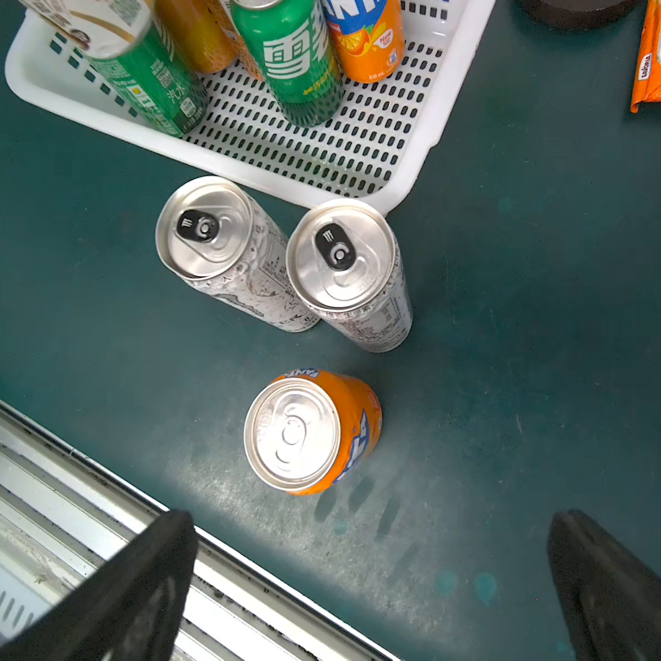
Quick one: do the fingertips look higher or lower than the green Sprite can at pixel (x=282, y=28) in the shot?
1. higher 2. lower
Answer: 2. lower
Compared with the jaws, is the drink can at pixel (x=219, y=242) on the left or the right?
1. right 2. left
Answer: 2. left
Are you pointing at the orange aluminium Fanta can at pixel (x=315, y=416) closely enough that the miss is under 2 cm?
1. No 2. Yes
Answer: 1. No
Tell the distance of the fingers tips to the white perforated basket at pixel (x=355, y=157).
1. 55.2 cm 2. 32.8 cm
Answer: 2. 32.8 cm
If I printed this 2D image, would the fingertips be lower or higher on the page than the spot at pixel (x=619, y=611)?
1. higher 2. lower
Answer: 1. higher
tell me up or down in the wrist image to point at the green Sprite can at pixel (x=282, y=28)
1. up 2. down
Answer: 1. up
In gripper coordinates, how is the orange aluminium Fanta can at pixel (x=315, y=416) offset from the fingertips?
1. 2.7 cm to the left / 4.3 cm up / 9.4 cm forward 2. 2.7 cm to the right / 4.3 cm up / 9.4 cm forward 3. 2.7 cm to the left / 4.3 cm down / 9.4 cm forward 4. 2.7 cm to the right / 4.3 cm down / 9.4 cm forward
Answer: 3. 2.7 cm to the left / 4.3 cm down / 9.4 cm forward
